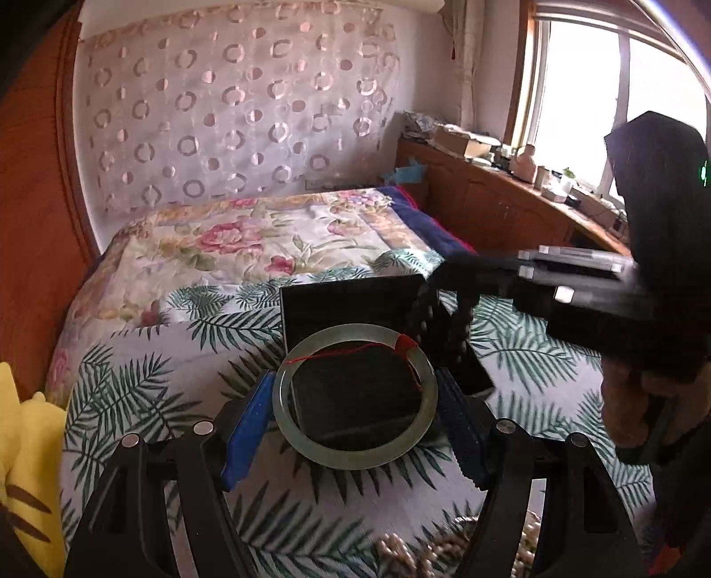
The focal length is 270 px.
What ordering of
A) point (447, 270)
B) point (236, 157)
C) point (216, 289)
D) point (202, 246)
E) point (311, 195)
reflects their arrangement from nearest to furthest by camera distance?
point (447, 270) < point (216, 289) < point (202, 246) < point (311, 195) < point (236, 157)

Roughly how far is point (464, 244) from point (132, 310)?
116.9 centimetres

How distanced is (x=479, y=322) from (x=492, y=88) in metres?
2.099

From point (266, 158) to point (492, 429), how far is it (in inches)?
79.42

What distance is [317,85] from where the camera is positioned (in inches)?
56.06

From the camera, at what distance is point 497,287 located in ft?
0.369

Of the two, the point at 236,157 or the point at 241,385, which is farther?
the point at 236,157

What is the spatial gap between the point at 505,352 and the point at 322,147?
6.404 ft

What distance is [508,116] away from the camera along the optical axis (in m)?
1.358

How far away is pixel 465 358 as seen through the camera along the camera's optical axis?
0.600 feet

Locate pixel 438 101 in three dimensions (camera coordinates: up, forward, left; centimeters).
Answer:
(168.0, 176.1, -69.4)

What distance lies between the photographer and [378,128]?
1789 mm

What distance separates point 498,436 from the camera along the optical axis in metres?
0.067

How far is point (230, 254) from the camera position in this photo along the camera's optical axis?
2.731 feet

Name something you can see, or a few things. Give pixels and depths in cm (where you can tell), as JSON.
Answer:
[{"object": "pale green jade bangle", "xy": [285, 400]}, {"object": "black jewelry box", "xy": [351, 307], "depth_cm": 23.7}, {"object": "red string", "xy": [406, 344]}, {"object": "palm-print bedspread", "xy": [147, 378], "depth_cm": 19.1}]

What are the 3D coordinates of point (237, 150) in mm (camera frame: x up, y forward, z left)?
(1032, 1530, 803)

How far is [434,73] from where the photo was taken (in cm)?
157.9
